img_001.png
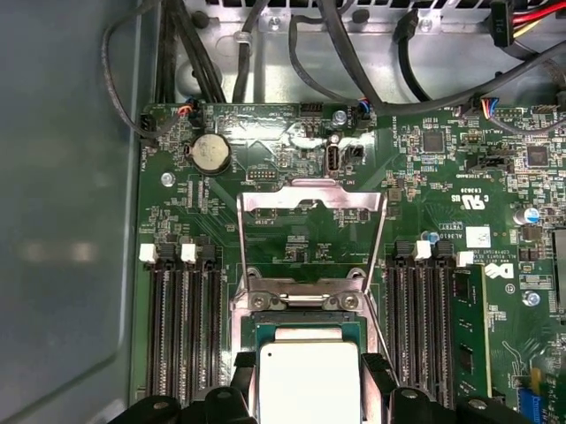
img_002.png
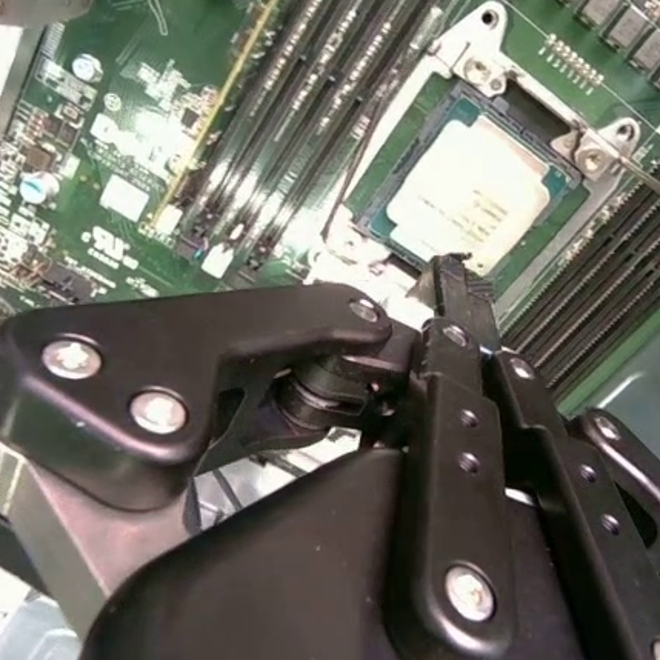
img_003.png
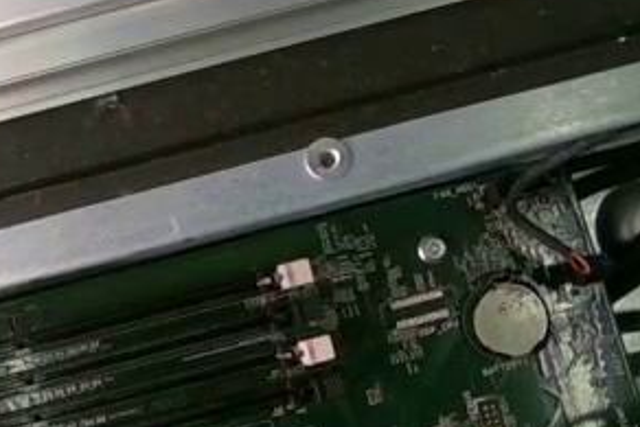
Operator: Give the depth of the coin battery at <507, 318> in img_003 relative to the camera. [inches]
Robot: 9.3in
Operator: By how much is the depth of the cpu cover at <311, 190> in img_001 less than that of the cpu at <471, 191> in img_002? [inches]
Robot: 2.2in
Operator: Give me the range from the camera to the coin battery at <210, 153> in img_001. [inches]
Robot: 7.3in
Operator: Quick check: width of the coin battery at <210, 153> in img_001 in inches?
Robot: 0.8in
